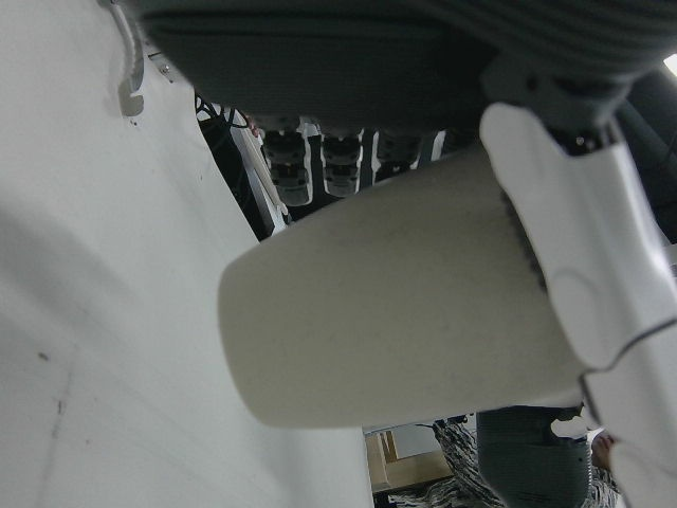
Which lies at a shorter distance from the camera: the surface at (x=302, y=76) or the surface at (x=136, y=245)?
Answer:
surface at (x=302, y=76)
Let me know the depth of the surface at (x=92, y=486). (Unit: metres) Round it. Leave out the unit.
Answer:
0.26
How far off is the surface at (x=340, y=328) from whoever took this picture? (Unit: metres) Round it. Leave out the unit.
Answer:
0.11
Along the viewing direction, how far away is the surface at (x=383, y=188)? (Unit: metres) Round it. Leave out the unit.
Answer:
0.12
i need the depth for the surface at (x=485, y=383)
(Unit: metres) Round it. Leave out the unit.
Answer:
0.11
